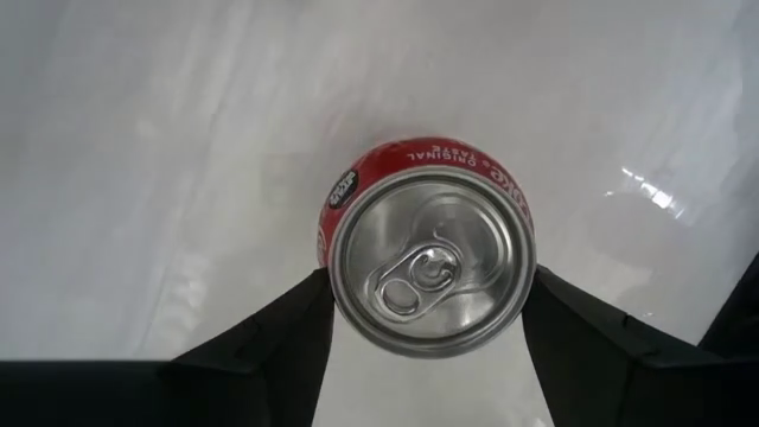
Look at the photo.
* **width of the red cola can at (x=429, y=242):** 54 millimetres
* **depth to the red cola can at (x=429, y=242):** 93 millimetres
